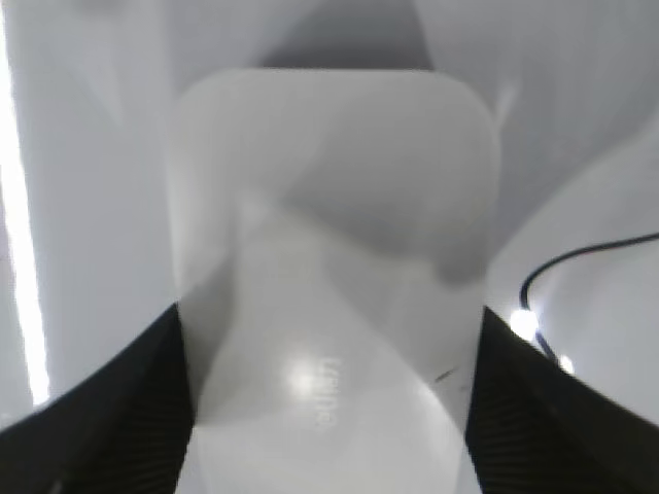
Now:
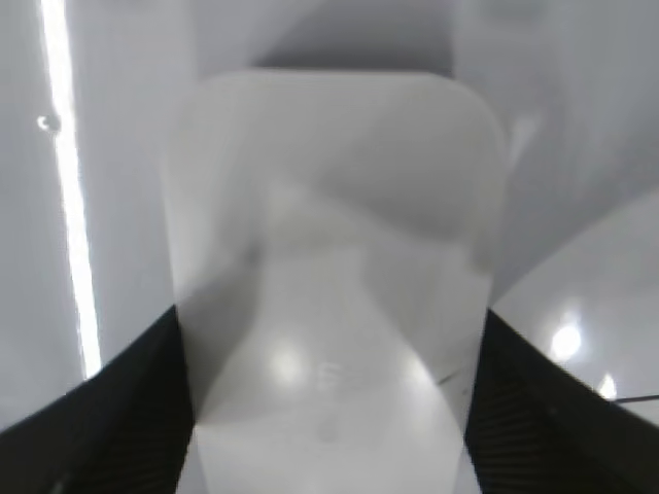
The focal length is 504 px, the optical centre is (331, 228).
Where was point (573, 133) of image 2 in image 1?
out of view
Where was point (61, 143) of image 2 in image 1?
out of view
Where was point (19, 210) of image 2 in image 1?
out of view
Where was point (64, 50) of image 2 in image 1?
out of view
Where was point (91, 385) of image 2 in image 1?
on the gripper
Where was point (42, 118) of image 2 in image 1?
out of view
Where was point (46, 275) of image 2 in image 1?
out of view
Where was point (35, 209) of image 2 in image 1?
out of view
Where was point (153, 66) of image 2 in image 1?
out of view
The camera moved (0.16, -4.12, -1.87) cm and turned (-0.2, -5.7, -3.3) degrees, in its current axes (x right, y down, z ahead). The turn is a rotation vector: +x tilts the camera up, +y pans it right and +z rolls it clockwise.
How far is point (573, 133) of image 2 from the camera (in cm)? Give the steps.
In image 1: out of view, so can't triangulate
Depth ≈ 10.8 cm
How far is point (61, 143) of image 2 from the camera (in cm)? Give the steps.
In image 1: out of view, so can't triangulate
Depth ≈ 12.6 cm
